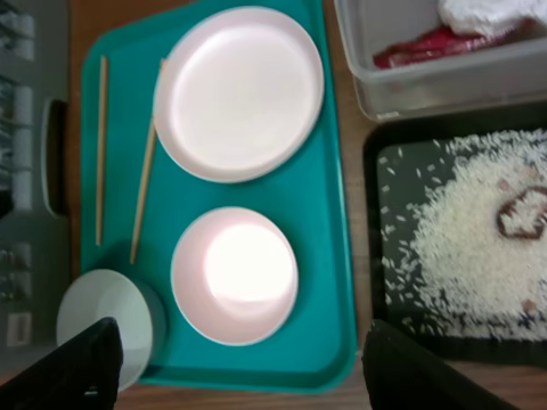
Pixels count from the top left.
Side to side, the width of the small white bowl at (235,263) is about 11.6 cm.
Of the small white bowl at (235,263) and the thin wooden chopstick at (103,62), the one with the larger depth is the thin wooden chopstick.
